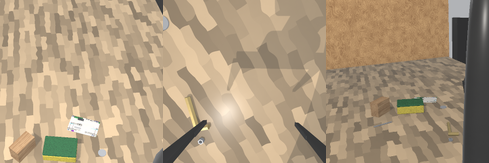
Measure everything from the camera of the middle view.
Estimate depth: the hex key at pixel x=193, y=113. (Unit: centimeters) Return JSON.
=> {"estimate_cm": 16.5}
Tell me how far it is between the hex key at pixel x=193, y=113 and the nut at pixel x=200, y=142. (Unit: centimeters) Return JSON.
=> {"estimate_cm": 6.2}
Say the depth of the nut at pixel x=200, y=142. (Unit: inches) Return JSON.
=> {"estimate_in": 6.9}
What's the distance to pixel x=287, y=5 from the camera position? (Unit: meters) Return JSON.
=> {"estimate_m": 0.134}
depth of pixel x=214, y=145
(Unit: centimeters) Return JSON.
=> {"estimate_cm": 17.8}
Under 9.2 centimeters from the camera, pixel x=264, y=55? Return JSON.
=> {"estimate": false}
